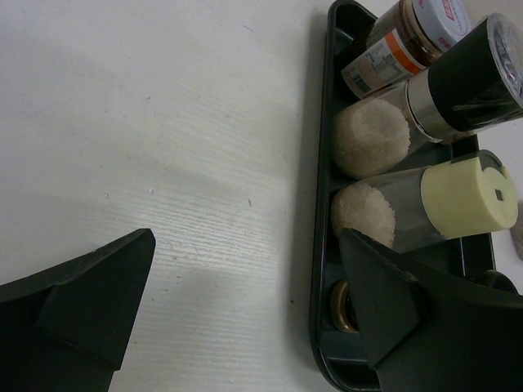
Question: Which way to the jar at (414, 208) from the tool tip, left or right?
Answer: right

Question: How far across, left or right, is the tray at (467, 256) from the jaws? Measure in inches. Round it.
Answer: right 9 in

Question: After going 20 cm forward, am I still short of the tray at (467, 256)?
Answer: no

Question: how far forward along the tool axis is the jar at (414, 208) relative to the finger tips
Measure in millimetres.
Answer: 41 mm

